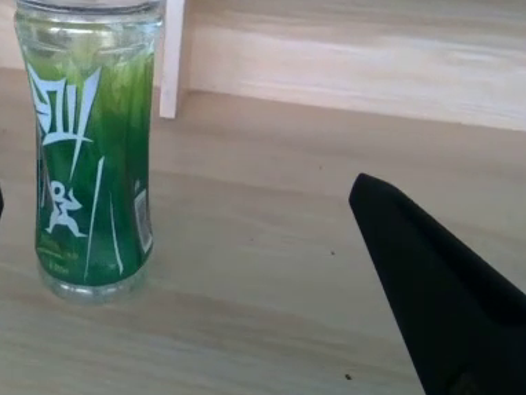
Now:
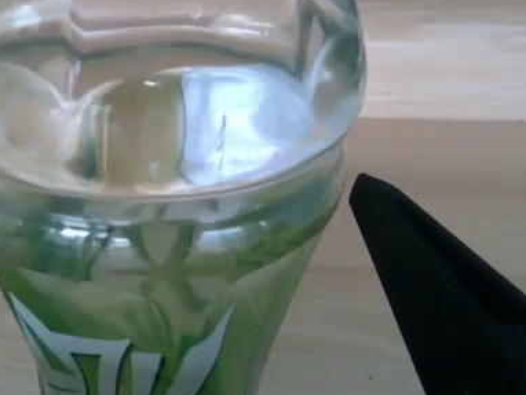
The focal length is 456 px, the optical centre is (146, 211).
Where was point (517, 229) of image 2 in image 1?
[404, 185]
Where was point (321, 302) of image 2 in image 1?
[238, 204]
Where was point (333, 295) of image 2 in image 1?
[248, 202]
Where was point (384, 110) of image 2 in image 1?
[345, 102]
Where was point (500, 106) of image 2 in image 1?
[439, 108]
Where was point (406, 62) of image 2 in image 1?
[363, 64]
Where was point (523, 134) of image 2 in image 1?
[451, 131]
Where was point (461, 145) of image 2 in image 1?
[396, 132]
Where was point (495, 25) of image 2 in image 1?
[432, 41]
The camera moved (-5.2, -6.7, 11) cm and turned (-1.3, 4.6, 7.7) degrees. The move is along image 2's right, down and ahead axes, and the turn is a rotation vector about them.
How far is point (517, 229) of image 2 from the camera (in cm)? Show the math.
Same point in image 1: (404, 185)
Lens distortion: small
Corrected for the turn = (404, 185) rotated by (1.3, -4.6, -7.7) degrees = (352, 145)
Parallax in x = 352 - 517 = -165 px
Pixels from centre = 352 - 146 = 206 px
Depth = (focal length × move right - pixels from centre × move ahead) / parallax = (456 × (-5.2) - 206 × 11) / (-165) = (-2371.2 - 2266) / (-165) = -4637.2 / (-165) = 28.1 cm
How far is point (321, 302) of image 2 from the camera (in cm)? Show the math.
Same point in image 1: (238, 204)
Lens distortion: small
Corrected for the turn = (238, 204) rotated by (1.3, -4.6, -7.7) degrees = (198, 184)
Parallax in x = 198 - 321 = -123 px
Pixels from centre = 198 - 146 = 52 px
Depth = (focal length × move right - pixels from centre × move ahead) / parallax = (456 × (-5.2) - 52 × 11) / (-123) = (-2371.2 - 572) / (-123) = -2943.2 / (-123) = 23.9 cm
